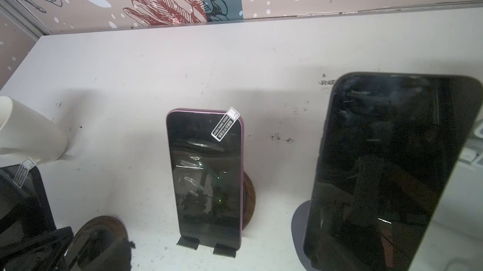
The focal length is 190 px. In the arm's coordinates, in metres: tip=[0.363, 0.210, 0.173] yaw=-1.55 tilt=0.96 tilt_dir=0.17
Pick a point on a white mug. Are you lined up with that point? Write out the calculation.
White mug: at (7, 129)
Spot straight below the gripper: (252, 245)
Gap right in the image ≈ -0.327 m
Gap up in the image ≈ 0.138 m
Image right, in the arm's axes = (cos(yaw), sin(yaw)) = (cos(-1.55), sin(-1.55)) = (0.021, -1.000)
Image up, in the arm's axes = (-sin(yaw), cos(yaw)) = (1.000, 0.021)
Move = gap right × image right + gap up × image up = -0.327 × (0.021, -1.000) + 0.138 × (1.000, 0.021) = (0.131, 0.330) m
Target = tip + move = (0.363, 0.210) + (0.131, 0.330) = (0.494, 0.540) m
Length of the move = √(0.131² + 0.330²) = 0.355 m
Lined up (within 0.02 m)? 0.355 ≥ 0.02, so no
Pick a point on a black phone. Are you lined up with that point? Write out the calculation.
Black phone: at (205, 159)
Spot straight below the gripper: (252, 245)
Gap right in the image ≈ -0.029 m
Gap up in the image ≈ 0.067 m
Image right, in the arm's axes = (cos(yaw), sin(yaw)) = (cos(-1.55), sin(-1.55)) = (0.021, -1.000)
Image up, in the arm's axes = (-sin(yaw), cos(yaw)) = (1.000, 0.021)
Move = gap right × image right + gap up × image up = -0.029 × (0.021, -1.000) + 0.067 × (1.000, 0.021) = (0.066, 0.030) m
Target = tip + move = (0.363, 0.210) + (0.066, 0.030) = (0.429, 0.240) m
Length of the move = √(0.066² + 0.030²) = 0.072 m
Lined up (within 0.02 m)? 0.072 ≥ 0.02, so no
